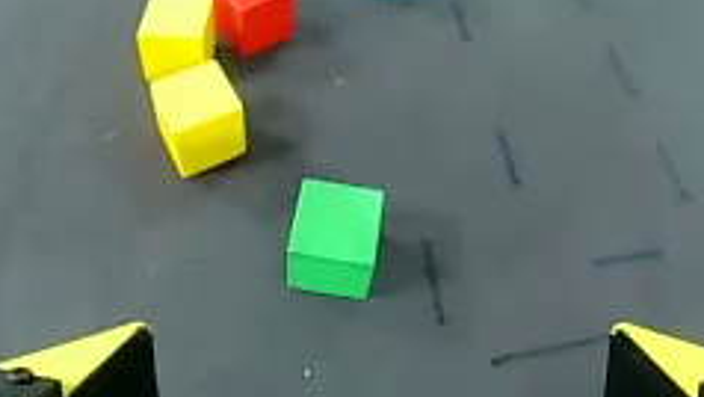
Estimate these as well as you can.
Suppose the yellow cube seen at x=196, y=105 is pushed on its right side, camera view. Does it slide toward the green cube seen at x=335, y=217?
no

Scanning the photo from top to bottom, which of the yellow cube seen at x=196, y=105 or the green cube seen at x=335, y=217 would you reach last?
the green cube

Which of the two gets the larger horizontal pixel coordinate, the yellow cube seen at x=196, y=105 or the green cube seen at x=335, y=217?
the green cube

